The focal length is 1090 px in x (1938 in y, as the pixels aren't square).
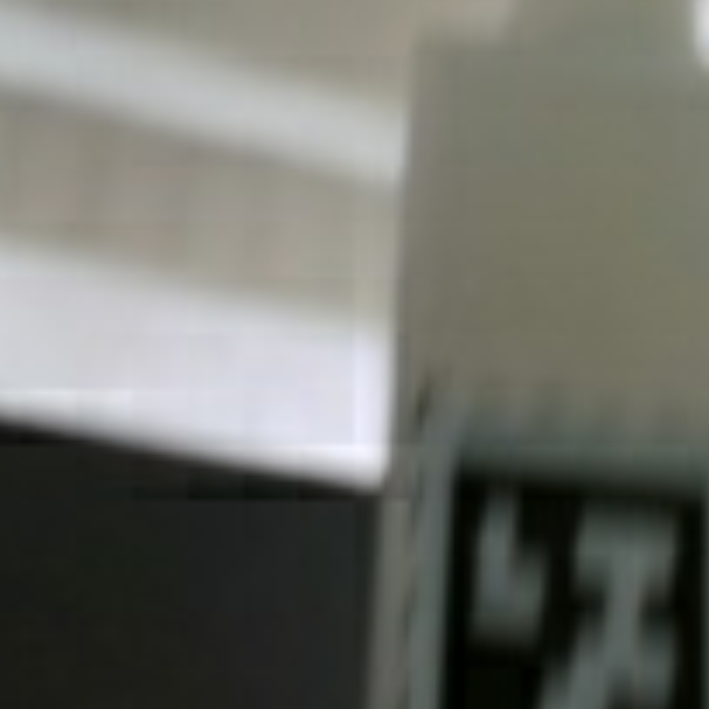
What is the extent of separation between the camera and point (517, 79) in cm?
9.0

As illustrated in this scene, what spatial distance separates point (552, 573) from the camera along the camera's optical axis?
0.08 m

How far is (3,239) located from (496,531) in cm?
7.7

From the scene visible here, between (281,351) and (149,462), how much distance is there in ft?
0.24

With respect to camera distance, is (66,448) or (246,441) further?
(66,448)

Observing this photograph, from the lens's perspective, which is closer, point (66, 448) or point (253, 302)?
point (253, 302)

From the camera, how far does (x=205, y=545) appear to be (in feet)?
0.73

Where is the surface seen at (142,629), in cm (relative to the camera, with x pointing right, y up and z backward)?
(-4.3, -3.2, -23.8)

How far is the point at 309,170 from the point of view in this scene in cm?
14.3

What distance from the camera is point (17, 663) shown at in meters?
0.25

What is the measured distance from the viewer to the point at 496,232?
3.48 inches

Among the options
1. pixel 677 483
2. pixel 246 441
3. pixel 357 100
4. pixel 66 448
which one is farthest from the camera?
pixel 66 448

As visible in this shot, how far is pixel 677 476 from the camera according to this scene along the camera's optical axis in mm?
83

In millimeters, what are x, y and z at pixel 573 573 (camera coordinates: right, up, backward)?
(17, -10, -83)

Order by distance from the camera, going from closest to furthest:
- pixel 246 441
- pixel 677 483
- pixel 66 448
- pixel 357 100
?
pixel 677 483
pixel 357 100
pixel 246 441
pixel 66 448

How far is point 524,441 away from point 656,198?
16 mm

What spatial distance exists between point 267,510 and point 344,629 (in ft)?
0.09

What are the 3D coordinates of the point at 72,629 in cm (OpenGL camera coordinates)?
(-5.7, -3.1, -24.0)

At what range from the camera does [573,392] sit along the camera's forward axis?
0.279 ft

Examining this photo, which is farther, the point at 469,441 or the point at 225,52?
the point at 225,52

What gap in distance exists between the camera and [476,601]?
0.08 m
